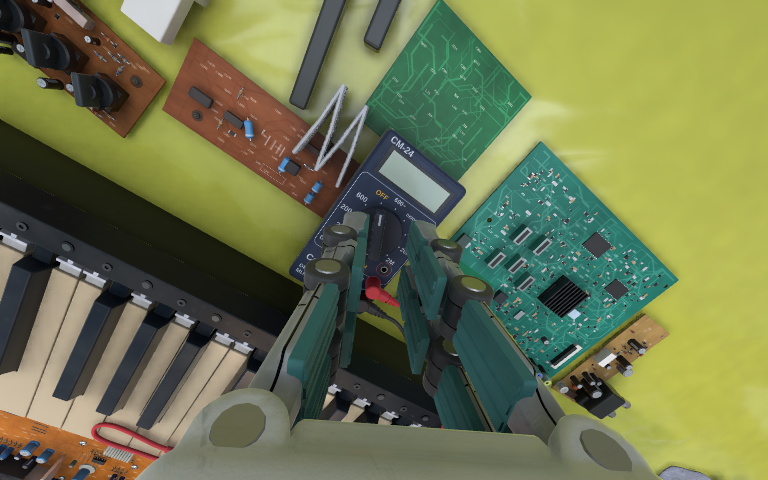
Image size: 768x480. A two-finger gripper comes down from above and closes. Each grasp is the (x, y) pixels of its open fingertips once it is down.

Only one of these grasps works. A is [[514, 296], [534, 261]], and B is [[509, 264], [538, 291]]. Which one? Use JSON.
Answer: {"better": "A", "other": "blocked"}

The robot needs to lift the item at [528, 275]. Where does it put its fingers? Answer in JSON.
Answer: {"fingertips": [[496, 288], [548, 270]]}

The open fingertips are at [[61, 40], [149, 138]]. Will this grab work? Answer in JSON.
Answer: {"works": false, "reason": "blocked"}

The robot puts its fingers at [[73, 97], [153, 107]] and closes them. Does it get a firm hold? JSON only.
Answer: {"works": true}

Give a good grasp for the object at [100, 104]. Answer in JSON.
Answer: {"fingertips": [[88, 31], [125, 145]]}

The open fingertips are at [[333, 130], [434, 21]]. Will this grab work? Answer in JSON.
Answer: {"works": false, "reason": "finger_hits_object"}

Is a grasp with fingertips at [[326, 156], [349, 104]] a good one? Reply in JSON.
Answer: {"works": false, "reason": "too_narrow"}

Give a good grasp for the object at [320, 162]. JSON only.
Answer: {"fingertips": [[307, 106], [372, 162]]}

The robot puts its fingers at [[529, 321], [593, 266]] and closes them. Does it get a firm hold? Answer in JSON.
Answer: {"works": true}

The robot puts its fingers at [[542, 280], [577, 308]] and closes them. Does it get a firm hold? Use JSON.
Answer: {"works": true}

